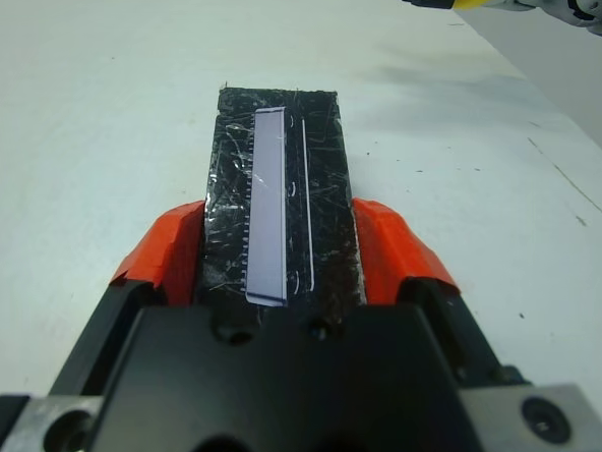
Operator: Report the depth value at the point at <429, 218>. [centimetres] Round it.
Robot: 16
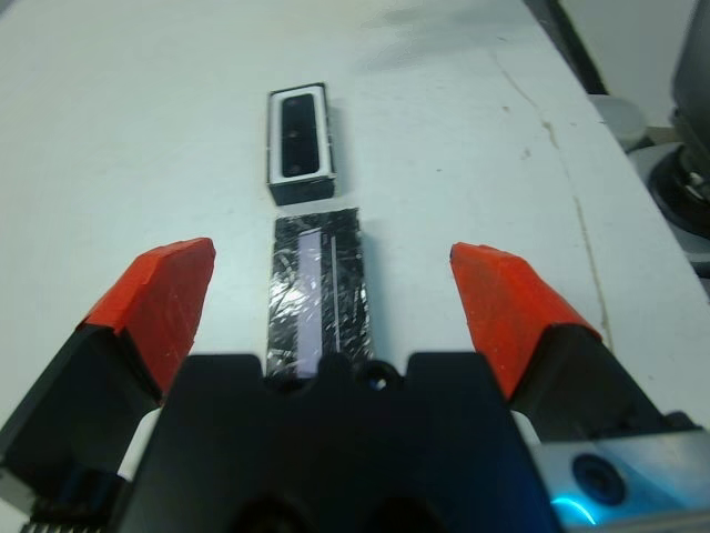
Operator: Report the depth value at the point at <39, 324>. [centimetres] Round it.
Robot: 22
